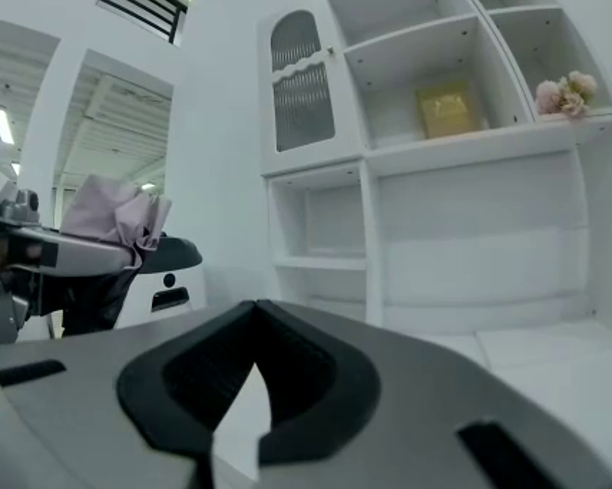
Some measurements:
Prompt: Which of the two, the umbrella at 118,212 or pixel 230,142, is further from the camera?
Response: Pixel 230,142 is further.

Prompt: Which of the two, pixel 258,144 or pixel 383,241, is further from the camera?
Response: Pixel 258,144 is further.

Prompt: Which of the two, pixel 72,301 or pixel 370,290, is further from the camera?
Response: Pixel 370,290 is further.

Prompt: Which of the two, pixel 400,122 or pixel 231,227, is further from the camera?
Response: Pixel 231,227 is further.

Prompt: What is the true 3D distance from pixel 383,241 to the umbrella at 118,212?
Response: About 727 mm.

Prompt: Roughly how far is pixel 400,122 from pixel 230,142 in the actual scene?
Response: About 854 mm, straight-line.

